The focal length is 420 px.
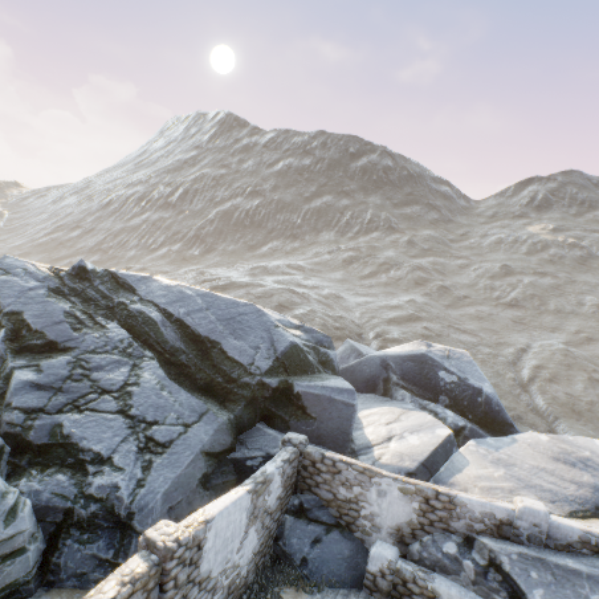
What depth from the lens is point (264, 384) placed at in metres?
14.7

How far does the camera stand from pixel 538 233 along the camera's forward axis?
80.0 metres

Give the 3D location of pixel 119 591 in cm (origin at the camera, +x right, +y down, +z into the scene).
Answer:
(-269, 439, 600)

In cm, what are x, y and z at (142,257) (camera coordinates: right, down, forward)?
(-2895, -744, 7679)

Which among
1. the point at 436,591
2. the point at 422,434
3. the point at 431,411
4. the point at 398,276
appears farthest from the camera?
the point at 398,276

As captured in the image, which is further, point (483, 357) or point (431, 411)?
point (483, 357)

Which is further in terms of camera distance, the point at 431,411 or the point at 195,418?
the point at 431,411

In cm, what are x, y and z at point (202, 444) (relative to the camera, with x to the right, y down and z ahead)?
(-276, 413, 1164)

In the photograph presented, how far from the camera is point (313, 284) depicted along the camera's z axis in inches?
2154

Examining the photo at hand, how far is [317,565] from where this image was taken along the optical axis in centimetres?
1130

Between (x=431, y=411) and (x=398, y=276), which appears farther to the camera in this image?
(x=398, y=276)

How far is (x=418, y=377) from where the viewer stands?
20747 mm

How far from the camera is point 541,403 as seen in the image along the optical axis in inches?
1323

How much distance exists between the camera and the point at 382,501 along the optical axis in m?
11.8

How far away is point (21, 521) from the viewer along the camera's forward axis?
27.8 ft

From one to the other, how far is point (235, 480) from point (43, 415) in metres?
5.99

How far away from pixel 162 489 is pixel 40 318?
24.9ft

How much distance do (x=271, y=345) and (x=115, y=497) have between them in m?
7.91

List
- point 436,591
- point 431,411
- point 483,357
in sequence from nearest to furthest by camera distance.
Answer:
point 436,591 < point 431,411 < point 483,357

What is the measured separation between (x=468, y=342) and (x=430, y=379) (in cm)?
2438

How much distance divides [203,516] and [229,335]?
8.37m

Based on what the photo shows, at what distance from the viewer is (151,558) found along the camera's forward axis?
6745 mm

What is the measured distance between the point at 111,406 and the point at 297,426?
6264mm
